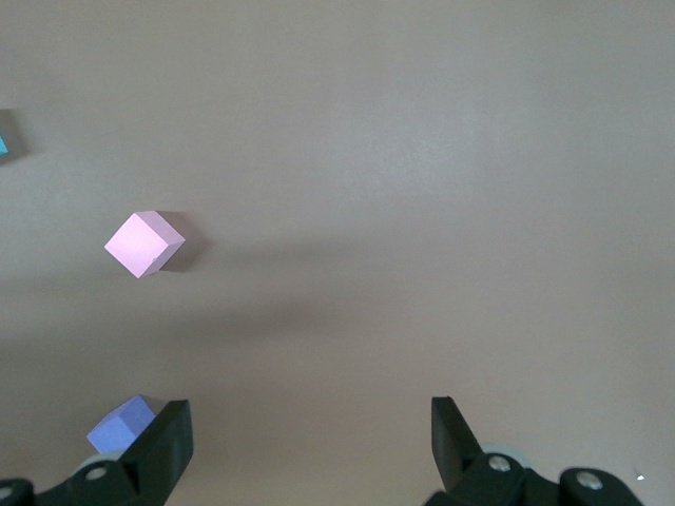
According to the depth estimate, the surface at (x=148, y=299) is 598 mm from the camera.
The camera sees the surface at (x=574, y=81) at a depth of 544 mm.
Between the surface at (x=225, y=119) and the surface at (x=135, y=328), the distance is 334 mm.
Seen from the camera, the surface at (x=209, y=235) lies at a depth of 582 mm.
